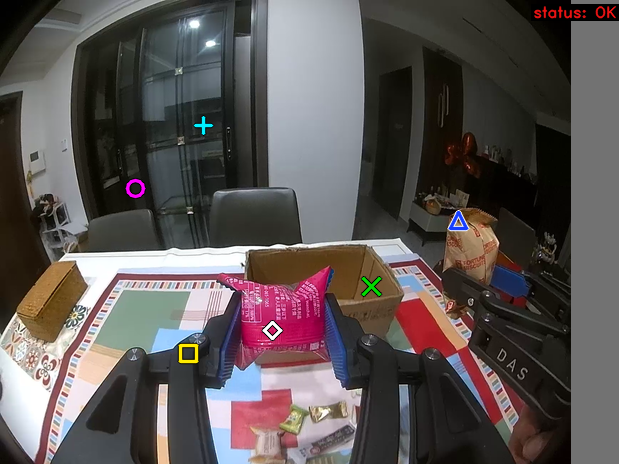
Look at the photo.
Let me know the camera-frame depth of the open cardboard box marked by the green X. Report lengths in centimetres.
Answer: 39.5 centimetres
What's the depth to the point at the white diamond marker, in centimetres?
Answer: 8.8 centimetres
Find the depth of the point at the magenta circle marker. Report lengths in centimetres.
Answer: 139.4 centimetres
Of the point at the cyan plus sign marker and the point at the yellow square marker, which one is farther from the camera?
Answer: the point at the cyan plus sign marker
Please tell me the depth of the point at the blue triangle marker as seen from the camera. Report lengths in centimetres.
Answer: 10.9 centimetres
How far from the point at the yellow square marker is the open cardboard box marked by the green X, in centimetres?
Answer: 39.2 centimetres
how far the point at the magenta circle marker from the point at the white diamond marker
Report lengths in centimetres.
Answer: 179.7 centimetres
